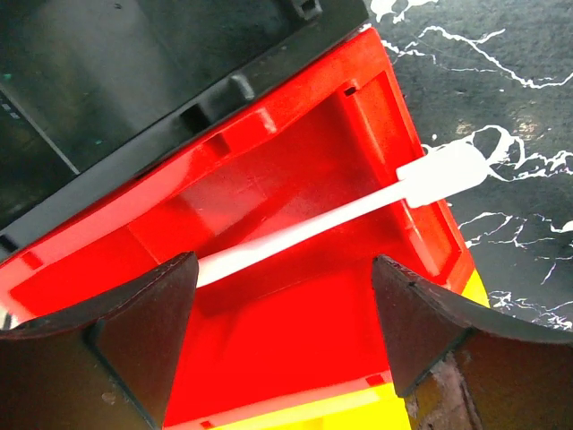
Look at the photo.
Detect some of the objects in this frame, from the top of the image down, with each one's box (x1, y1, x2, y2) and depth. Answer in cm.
1. black plastic bin: [0, 0, 368, 262]; 17.3 cm
2. red plastic bin: [0, 30, 474, 429]; 18.8 cm
3. white plastic spatula: [197, 142, 489, 288]; 12.2 cm

